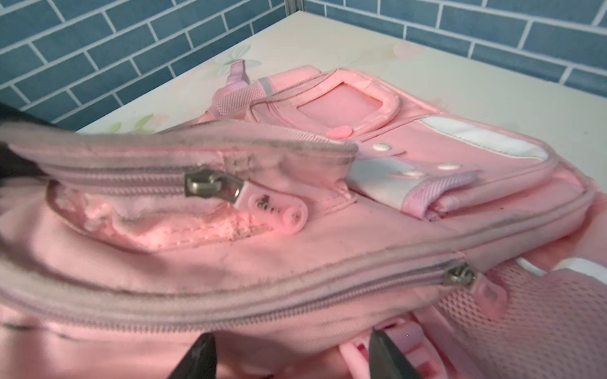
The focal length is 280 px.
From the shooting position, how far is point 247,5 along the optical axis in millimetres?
634

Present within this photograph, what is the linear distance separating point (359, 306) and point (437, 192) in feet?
0.244

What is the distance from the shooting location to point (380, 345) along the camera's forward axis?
0.280 ft

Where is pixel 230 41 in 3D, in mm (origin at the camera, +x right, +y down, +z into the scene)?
(-175, -330, 650)

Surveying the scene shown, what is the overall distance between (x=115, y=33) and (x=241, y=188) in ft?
1.943

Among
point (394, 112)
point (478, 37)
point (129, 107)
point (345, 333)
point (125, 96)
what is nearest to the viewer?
point (345, 333)

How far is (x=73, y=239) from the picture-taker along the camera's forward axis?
0.279 feet

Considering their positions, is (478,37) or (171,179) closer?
(171,179)

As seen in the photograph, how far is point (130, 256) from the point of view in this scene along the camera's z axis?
0.293 ft

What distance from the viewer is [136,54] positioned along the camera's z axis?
0.538 metres

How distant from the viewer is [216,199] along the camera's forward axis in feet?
0.324

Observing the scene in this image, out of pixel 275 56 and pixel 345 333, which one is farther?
pixel 275 56

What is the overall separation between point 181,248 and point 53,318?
0.045 m

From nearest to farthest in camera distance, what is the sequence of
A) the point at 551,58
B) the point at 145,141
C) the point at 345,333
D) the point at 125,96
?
the point at 145,141
the point at 345,333
the point at 551,58
the point at 125,96

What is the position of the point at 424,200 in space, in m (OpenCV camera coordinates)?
(0.061, 0.005, 0.144)

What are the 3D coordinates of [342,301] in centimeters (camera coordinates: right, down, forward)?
(1.5, 4.0, 10.6)

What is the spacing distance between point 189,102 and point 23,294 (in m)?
0.447

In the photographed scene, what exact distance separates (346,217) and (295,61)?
45.0 cm

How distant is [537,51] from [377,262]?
45.0 centimetres

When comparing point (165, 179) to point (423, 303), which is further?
point (423, 303)

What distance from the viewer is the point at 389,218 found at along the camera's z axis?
0.129 meters

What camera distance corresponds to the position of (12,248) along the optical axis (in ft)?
0.270

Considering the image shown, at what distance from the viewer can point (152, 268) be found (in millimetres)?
94
